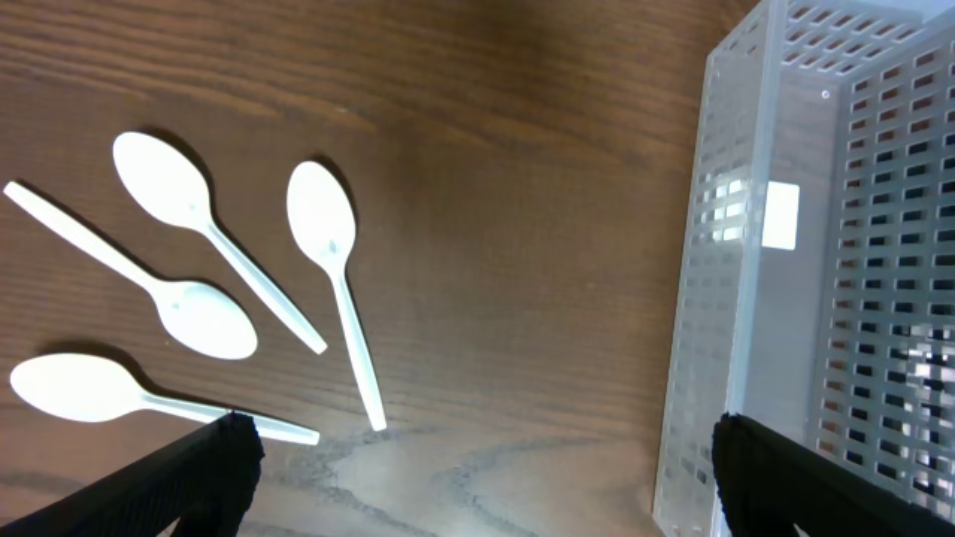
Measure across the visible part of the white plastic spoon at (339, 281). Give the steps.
Physical span ≈ 17.0 cm
Endpoints: (304, 163), (384, 428)
Span in the image = √((384 − 304)² + (428 − 163)²) = 277 px
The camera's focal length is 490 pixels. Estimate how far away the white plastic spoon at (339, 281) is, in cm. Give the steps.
Depth = focal length × physical span ÷ span in the image = 490 × 17.0 ÷ 277 = 30.1 cm
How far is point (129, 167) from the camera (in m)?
0.28
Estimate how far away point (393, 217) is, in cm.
30.6
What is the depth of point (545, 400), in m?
0.31
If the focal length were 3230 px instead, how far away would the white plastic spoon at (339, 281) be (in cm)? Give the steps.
Depth = focal length × physical span ÷ span in the image = 3230 × 17.0 ÷ 277 = 198.2 cm
